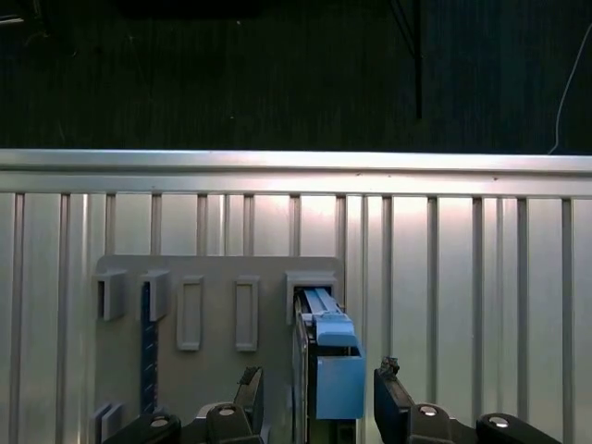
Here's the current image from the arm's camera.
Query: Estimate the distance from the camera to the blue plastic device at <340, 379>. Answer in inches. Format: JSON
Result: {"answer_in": 6.1}
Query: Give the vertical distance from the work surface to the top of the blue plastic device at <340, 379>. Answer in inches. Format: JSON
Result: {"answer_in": 6.3}
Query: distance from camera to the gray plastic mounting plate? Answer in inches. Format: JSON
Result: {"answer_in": 11.9}
